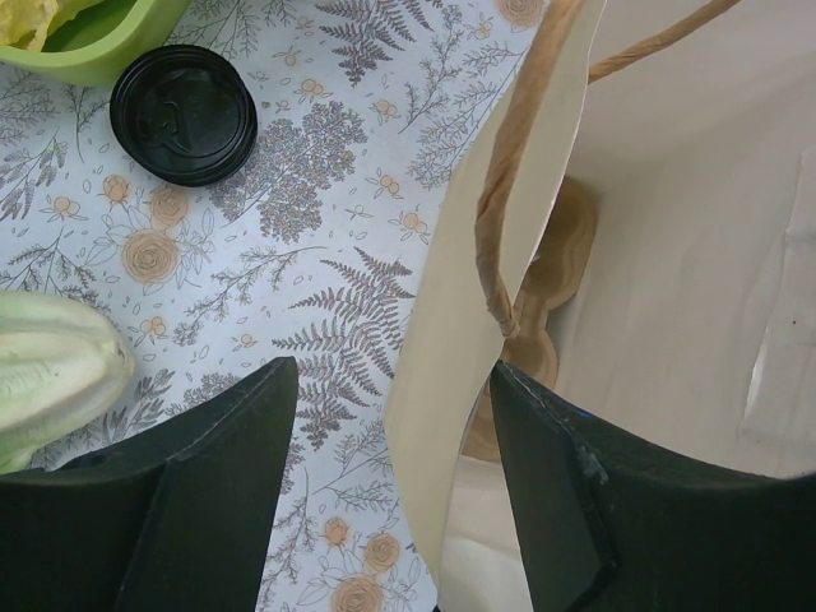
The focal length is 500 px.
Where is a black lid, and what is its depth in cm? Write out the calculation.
Location: (182, 107)
Edges: (133, 63), (237, 167)
Size in pixels = sqrt((237 - 133)^2 + (167 - 63)^2) = 147 px
Real size: about 9.7 cm
Distance = focal length * real size / size in pixels = 500 * 9.7 / 147 = 33.0 cm
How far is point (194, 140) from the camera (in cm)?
34.8
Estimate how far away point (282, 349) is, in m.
0.380
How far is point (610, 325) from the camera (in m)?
0.288
